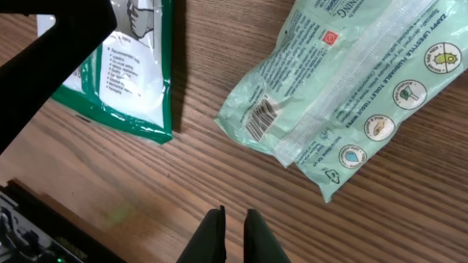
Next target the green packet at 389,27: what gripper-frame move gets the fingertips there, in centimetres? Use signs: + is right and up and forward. [+6.3, +4.9, +5.8]
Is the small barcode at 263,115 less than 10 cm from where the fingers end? yes
